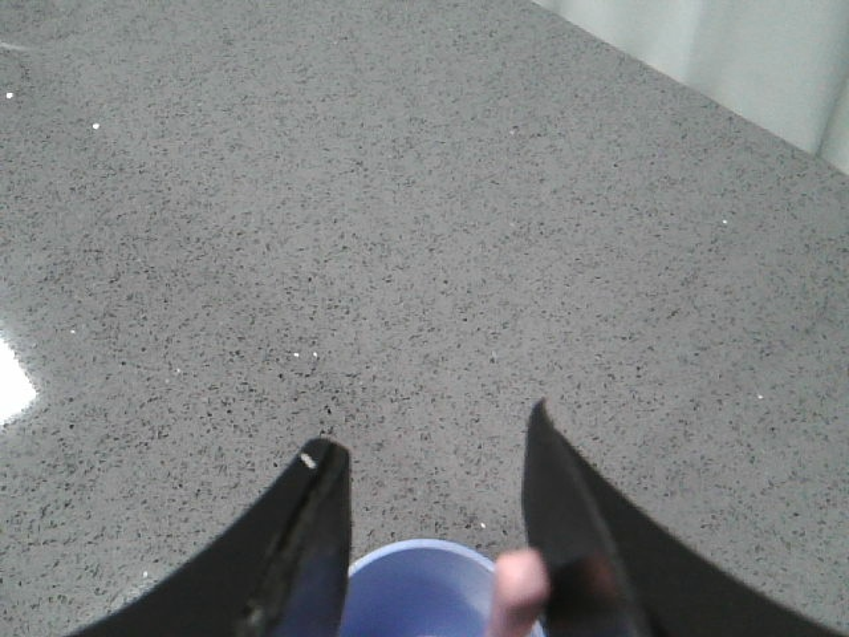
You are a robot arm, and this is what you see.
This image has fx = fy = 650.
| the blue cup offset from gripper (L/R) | Left 6 mm |
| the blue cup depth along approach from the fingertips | 90 mm |
